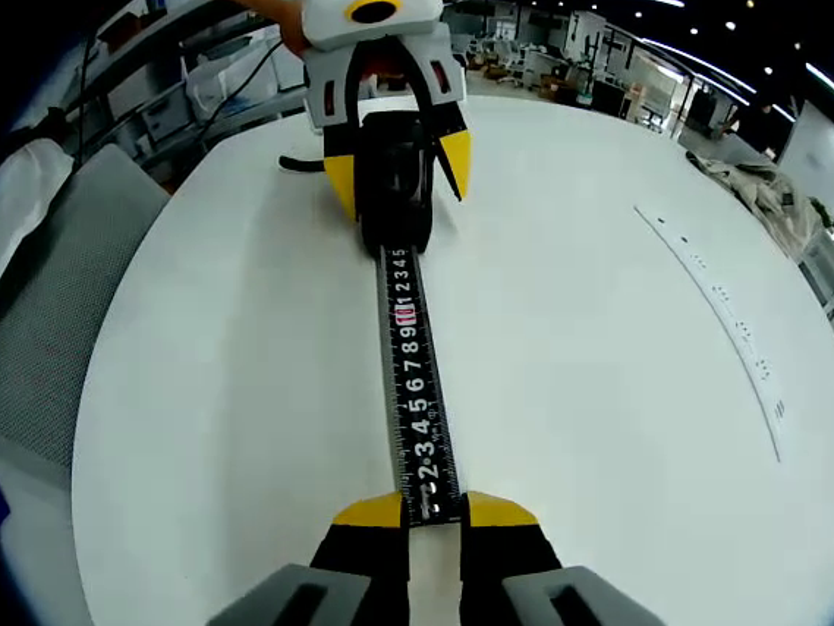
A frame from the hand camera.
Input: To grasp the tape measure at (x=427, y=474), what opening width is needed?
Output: Around 2.5 cm
